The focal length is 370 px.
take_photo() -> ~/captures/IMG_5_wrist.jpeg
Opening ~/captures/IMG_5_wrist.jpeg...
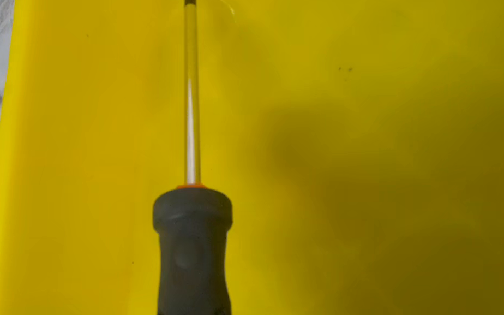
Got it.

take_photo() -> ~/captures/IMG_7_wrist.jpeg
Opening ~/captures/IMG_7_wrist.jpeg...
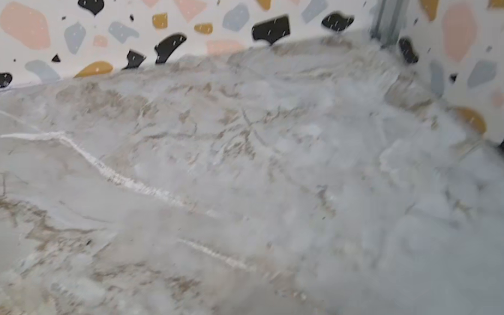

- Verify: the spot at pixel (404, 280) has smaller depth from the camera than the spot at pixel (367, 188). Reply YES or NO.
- YES
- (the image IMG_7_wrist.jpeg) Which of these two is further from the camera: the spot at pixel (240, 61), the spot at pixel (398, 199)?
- the spot at pixel (240, 61)
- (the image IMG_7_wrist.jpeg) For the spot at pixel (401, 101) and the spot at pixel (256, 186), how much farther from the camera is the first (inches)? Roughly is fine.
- 4 inches
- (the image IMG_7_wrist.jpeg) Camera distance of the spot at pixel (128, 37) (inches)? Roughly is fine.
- 20 inches
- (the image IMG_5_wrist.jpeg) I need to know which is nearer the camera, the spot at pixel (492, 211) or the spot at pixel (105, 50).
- the spot at pixel (492, 211)
